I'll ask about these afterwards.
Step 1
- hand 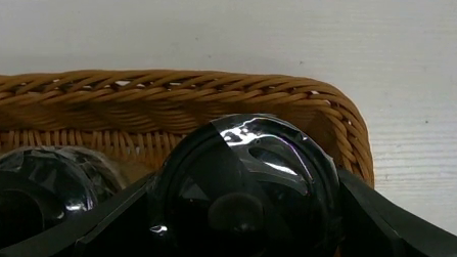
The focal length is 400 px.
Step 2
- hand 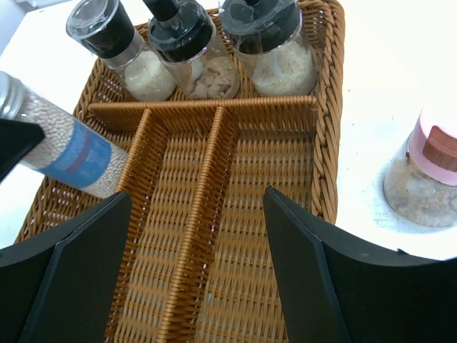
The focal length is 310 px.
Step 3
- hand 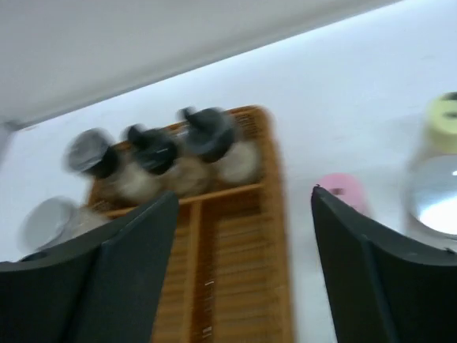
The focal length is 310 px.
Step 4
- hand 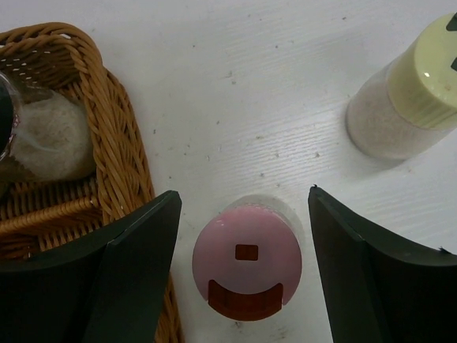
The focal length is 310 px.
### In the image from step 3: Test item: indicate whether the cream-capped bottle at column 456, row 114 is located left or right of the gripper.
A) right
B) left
A

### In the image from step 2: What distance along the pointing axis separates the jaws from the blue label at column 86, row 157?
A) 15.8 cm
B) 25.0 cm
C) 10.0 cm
C

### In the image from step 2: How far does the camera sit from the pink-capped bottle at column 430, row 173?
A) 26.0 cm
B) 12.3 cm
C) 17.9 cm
C

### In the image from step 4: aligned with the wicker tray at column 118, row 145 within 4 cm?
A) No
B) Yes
A

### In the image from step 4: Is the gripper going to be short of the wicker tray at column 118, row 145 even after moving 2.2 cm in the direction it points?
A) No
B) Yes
B

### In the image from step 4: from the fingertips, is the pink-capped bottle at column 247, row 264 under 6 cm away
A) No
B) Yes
B

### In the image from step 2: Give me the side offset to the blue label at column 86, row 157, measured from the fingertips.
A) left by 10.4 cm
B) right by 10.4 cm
A

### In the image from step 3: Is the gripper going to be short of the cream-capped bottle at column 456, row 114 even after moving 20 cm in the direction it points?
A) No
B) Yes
A

